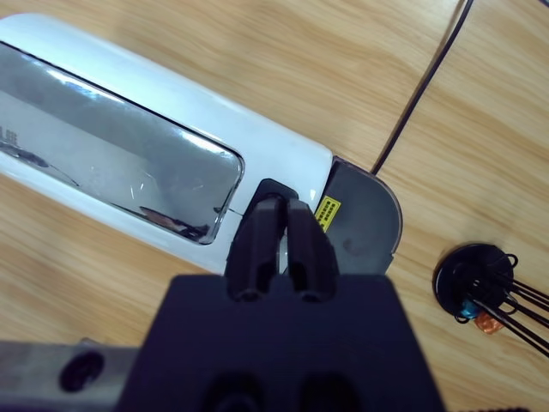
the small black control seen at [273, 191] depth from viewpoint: 12.1cm
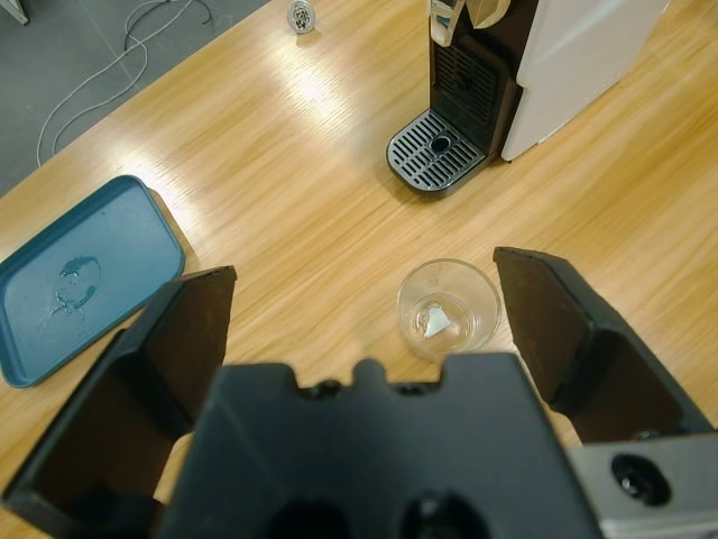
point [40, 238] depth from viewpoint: 39.8cm
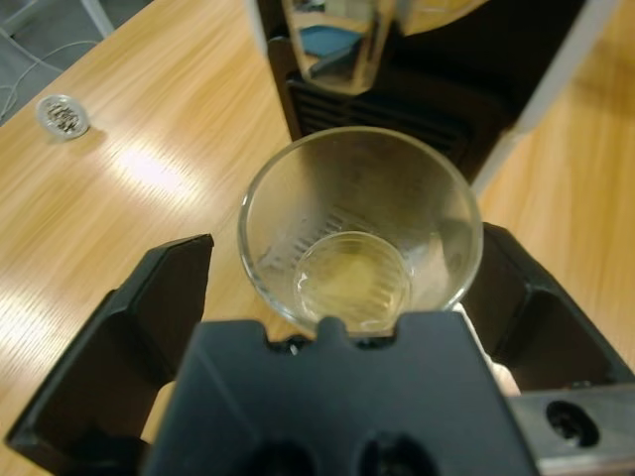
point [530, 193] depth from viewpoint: 21.4cm
